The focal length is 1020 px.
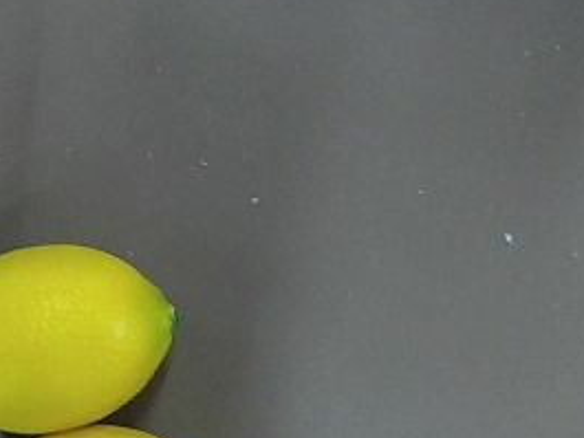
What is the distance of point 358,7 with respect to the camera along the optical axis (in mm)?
401

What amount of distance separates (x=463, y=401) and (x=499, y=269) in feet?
0.17

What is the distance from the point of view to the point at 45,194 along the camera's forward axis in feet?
1.33

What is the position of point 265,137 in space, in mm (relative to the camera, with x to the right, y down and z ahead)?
(-10, -32, 403)

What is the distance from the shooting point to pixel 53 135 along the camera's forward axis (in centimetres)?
40.4

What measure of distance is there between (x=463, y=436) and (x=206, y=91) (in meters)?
0.17

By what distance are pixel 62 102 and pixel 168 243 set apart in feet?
0.23

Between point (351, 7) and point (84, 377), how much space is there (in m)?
0.17

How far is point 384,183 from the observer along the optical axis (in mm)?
402

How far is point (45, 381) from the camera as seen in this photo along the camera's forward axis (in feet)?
1.15

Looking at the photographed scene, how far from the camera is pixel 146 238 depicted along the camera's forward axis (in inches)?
15.91

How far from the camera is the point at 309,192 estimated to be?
40.3cm

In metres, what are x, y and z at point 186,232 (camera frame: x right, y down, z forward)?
(-0.042, 0.005, 0.404)

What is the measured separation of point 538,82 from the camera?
400 millimetres

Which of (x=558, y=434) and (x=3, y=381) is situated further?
(x=558, y=434)

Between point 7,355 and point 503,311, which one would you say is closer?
point 7,355

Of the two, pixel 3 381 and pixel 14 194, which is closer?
pixel 3 381

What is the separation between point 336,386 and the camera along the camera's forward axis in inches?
15.88

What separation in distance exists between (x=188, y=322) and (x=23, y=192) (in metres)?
0.09

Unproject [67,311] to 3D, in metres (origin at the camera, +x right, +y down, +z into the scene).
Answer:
(-0.078, 0.032, 0.350)

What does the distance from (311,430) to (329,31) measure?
15.5 cm
